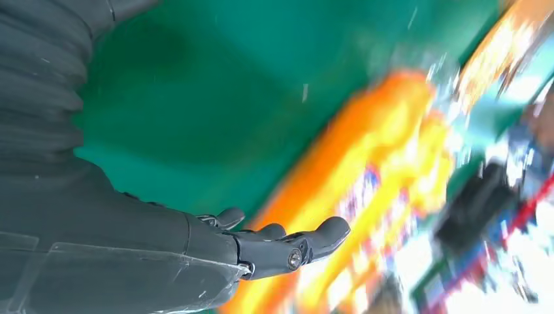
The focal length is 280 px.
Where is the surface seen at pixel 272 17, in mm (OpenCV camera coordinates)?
(-2, -91, 178)

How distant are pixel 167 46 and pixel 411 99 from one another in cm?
18.7

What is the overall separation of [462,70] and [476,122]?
0.203 m

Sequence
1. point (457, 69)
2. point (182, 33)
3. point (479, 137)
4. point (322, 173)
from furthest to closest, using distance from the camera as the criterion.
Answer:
point (479, 137) > point (457, 69) > point (322, 173) > point (182, 33)

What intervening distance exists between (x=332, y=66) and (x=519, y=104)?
62.0 cm

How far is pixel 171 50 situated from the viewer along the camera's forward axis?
0.154 meters

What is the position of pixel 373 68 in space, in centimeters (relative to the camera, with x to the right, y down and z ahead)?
(9.1, -8.7, 26.3)

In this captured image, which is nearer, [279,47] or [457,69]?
[279,47]

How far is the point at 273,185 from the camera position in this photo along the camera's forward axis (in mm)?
274

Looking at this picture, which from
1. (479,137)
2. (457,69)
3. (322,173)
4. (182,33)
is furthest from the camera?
(479,137)

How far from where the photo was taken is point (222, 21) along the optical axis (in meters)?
0.162

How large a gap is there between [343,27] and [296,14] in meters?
0.047

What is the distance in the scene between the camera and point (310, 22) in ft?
0.643

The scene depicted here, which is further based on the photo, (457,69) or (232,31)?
(457,69)

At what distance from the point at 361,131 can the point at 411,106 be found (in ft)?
0.157

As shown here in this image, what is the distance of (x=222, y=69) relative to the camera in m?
0.178

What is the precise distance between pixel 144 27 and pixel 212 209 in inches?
5.93

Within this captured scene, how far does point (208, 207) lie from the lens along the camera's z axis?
240mm

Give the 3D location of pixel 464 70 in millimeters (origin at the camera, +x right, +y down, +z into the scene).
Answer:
(246, -117, 364)

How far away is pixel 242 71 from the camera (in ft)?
0.613

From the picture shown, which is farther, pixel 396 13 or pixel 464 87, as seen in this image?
pixel 464 87

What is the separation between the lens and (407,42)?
0.889ft

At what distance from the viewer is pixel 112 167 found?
0.173 meters
